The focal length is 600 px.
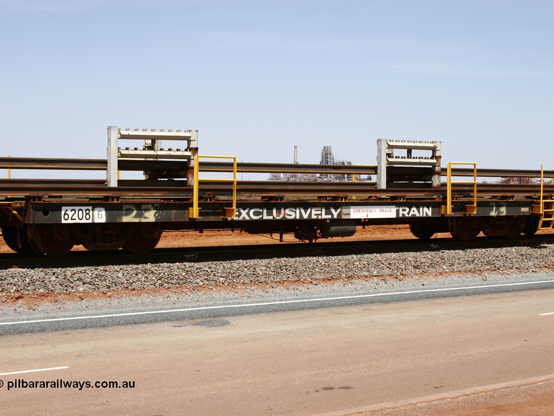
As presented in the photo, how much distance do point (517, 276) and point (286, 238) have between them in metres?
9.23

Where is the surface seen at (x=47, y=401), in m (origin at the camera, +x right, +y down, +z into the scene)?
(-2.11, 1.77, 5.51)

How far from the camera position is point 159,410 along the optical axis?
17.4 ft

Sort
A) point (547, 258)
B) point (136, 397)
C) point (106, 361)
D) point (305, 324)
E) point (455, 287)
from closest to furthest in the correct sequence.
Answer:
point (136, 397) < point (106, 361) < point (305, 324) < point (455, 287) < point (547, 258)

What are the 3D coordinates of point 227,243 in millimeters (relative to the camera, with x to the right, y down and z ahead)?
(-1733, 1224, 20917)

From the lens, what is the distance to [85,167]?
12.1 meters

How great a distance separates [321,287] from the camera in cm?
1176

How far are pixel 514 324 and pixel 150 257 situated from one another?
23.7 ft

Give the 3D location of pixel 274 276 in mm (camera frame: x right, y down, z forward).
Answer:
(-49, 1374, 12071)

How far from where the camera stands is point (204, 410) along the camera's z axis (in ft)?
17.4

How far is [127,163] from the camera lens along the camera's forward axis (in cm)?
1229

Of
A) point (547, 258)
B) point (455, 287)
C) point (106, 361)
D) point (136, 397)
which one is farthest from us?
point (547, 258)

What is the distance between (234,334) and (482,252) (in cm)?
880

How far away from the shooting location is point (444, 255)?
14.3m

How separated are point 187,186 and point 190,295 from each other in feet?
9.26

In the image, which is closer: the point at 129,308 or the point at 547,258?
the point at 129,308

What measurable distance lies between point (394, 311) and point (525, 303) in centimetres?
241

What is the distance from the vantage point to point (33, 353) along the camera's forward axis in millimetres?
7021

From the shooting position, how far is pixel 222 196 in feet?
42.6

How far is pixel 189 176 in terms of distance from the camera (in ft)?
42.0

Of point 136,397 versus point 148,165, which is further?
point 148,165

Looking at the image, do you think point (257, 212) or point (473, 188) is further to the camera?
point (473, 188)

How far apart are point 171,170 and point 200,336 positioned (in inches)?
228
